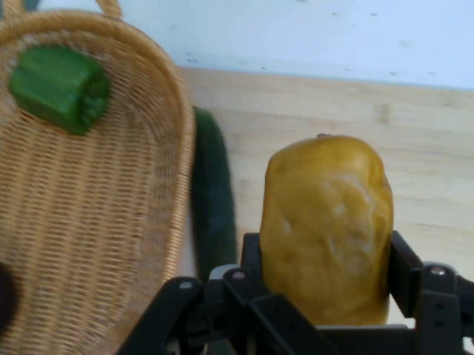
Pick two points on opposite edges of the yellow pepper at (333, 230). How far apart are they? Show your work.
Real size ≈ 4.7 cm
Edges: (260, 230), (392, 230)
Size in the image = 392 - 260 = 132 px
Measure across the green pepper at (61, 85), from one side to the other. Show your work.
Real size ≈ 7.2 cm
Edges: (44, 120), (78, 51)
Size in the image = sqrt((78 - 44)^2 + (120 - 51)^2) = 77 px
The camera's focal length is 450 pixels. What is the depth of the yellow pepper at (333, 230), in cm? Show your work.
Depth = focal length * real size / size in the image = 450 * 4.7 / 132 = 16.0 cm
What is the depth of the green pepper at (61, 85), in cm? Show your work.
Depth = focal length * real size / size in the image = 450 * 7.2 / 77 = 42.1 cm
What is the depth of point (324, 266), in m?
0.153
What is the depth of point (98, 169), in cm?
43.3
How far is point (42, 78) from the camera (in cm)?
39.7
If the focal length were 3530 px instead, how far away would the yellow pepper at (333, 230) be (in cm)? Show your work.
Depth = focal length * real size / size in the image = 3530 * 4.7 / 132 = 125.7 cm
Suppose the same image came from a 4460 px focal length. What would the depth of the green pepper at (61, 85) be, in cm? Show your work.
Depth = focal length * real size / size in the image = 4460 * 7.2 / 77 = 417.0 cm
